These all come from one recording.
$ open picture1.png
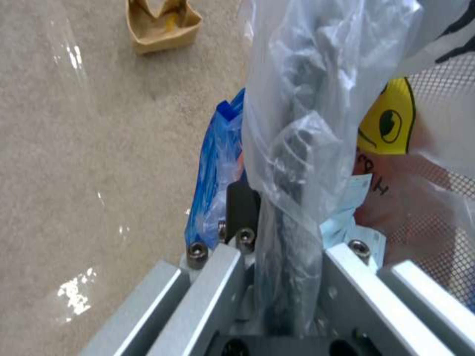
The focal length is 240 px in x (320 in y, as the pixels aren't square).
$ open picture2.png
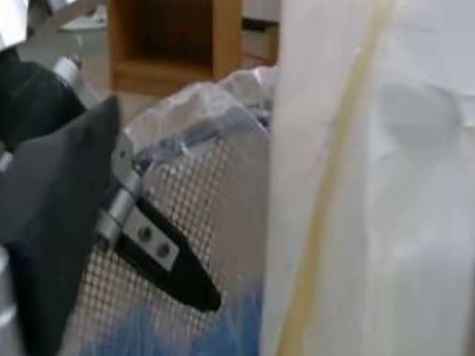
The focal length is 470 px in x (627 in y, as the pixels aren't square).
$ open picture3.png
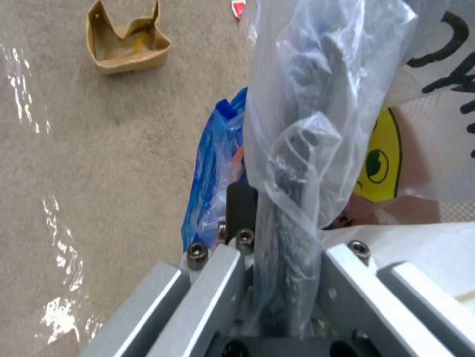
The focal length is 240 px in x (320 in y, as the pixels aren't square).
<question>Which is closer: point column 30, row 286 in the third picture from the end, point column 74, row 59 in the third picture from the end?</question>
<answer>The closer one is point column 30, row 286 in the third picture from the end.</answer>
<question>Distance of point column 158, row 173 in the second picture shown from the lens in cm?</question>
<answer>Roughly 20.9 centimetres.</answer>
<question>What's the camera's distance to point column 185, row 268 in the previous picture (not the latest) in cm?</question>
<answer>About 21.7 centimetres from the camera.</answer>
